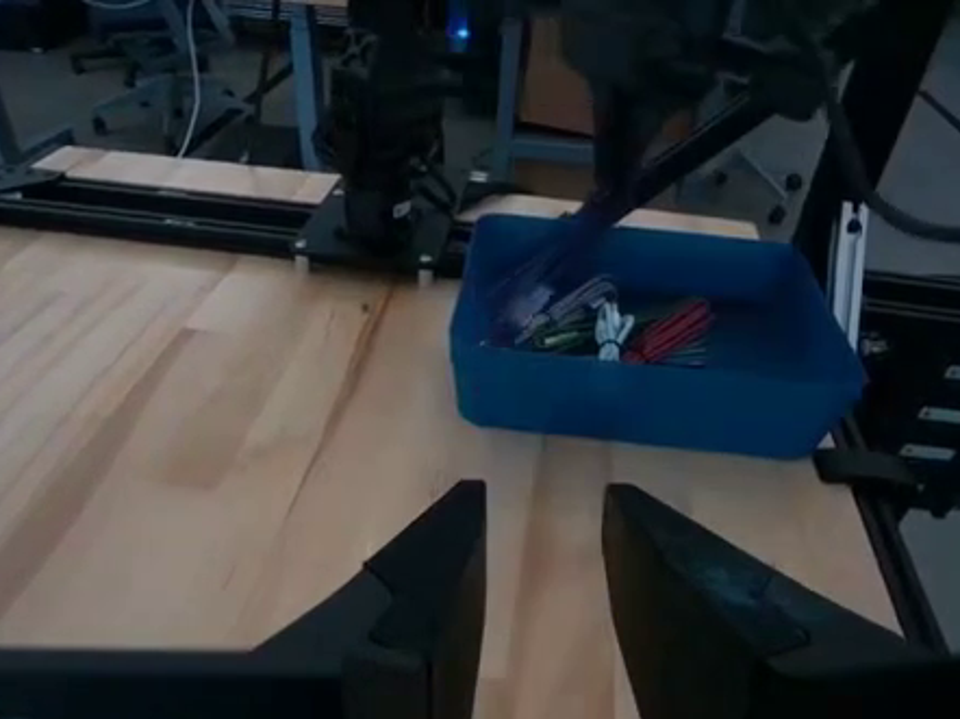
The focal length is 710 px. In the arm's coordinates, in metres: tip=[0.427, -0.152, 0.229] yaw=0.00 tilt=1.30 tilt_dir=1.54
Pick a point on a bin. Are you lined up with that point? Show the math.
Bin: at (657, 381)
Going straight down, the gripper lands: below the image
Offset right in the image ~ 0.110 m
Offset up in the image ~ 0.274 m
Image right, in the arm's axes = (cos(yaw), sin(yaw)) = (cos(0.00), sin(0.00)) = (1.000, 0.000)
Image up, in the arm's axes = (-sin(yaw), cos(yaw)) = (0.000, 1.000)
Move = offset right * image right + offset up * image up = 0.110 * (1.000, 0.000) + 0.274 * (0.000, 1.000) = (0.110, 0.274) m
Target = tip + move = (0.427, -0.152) + (0.110, 0.274) = (0.537, 0.122) m
Distance to move = sqrt(0.110**2 + 0.274**2) = 0.295 m
Lined up (within 0.02 m)? 0.295 >= 0.02, so no
